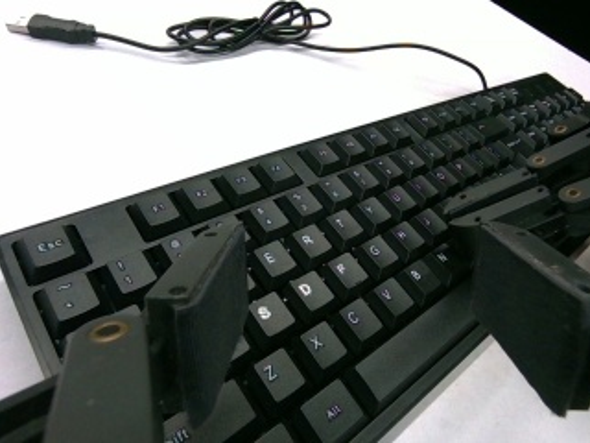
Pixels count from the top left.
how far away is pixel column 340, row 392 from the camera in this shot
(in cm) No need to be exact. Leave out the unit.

13

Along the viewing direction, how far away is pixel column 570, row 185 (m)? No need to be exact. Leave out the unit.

0.16

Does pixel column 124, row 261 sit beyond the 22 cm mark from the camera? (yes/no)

No.

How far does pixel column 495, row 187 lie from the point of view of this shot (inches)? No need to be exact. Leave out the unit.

7

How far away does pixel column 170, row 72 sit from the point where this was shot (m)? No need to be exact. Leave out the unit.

0.26

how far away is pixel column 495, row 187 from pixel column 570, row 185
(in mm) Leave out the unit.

31

